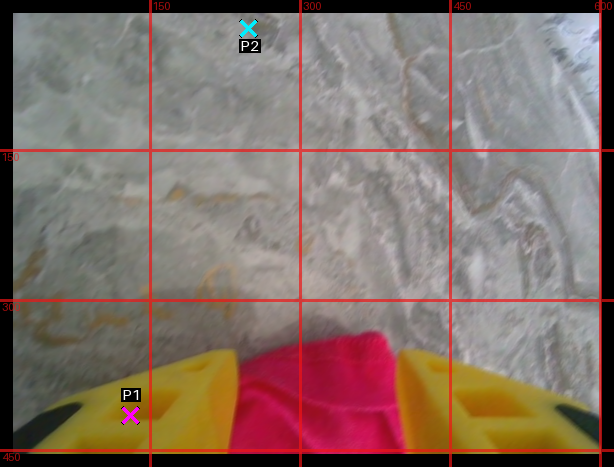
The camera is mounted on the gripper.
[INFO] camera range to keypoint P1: 6.9 cm
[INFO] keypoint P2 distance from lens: 11.4 cm
